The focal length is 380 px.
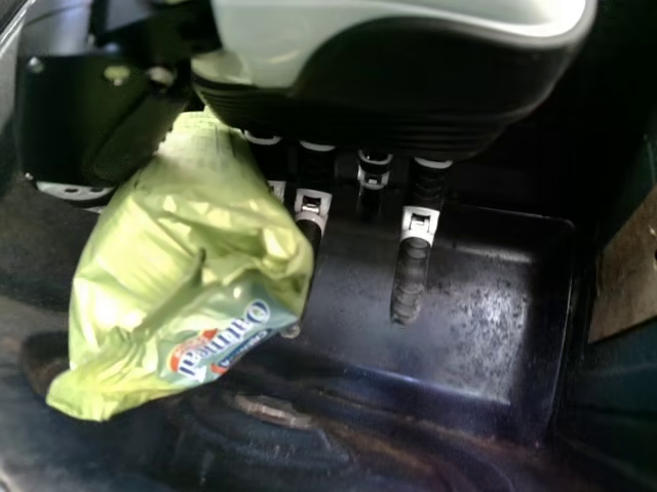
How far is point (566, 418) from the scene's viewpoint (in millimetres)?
199

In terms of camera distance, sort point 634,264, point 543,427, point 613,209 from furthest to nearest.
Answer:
point 543,427
point 613,209
point 634,264

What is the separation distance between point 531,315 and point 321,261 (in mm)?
191

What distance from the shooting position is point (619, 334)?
0.488ft

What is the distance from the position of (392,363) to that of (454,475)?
0.488ft

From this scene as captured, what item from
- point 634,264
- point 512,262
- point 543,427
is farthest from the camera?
point 512,262

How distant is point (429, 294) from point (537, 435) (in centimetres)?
14.1

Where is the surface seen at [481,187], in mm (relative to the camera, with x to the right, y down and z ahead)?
(96, -41, 283)

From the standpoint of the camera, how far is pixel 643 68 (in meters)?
0.130

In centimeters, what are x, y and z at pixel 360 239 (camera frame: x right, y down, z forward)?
(0.4, -0.1, 35.2)

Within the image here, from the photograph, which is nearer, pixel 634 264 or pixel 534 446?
pixel 634 264

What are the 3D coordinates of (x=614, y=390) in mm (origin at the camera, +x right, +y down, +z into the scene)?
(114, 67, 140)

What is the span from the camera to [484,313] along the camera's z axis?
296 mm

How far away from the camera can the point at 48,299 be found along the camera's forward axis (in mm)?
188

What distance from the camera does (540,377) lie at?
0.255 meters

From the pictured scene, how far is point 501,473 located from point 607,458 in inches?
2.03

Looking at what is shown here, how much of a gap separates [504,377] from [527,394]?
0.073ft

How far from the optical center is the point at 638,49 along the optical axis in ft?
0.409

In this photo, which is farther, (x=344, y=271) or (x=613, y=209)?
(x=344, y=271)

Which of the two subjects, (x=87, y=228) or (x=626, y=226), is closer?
(x=626, y=226)

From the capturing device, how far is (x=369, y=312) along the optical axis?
1.073 feet

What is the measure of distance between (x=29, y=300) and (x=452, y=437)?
0.281m

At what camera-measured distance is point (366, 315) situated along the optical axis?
32.7 cm
